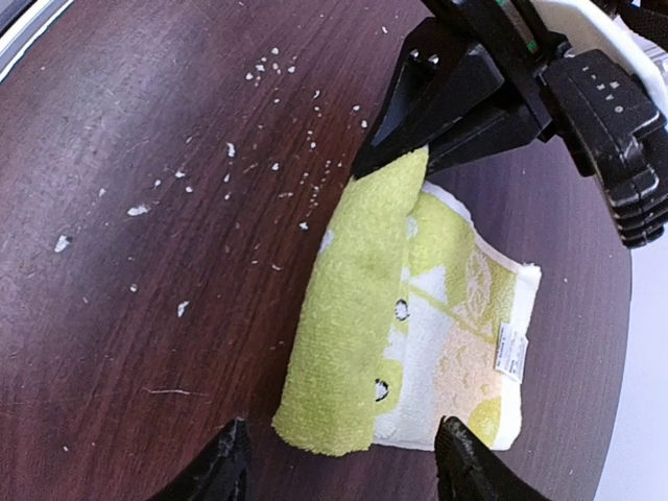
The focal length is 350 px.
Prompt: Estimate how far pixel 152,454 lies from the towel at 350,313 in the physical scene.
A: 9.7 cm
B: 4.7 cm
C: 2.2 cm
D: 20.1 cm
Response: A: 9.7 cm

Prompt: Which is the more faraway one, pixel 469,87 or pixel 291,453?
A: pixel 291,453
B: pixel 469,87
Response: A: pixel 291,453

Prompt: I want to know how far the towel at 350,313 is from the camera.
A: 12.3 cm
B: 6.9 cm
C: 3.9 cm
Response: A: 12.3 cm

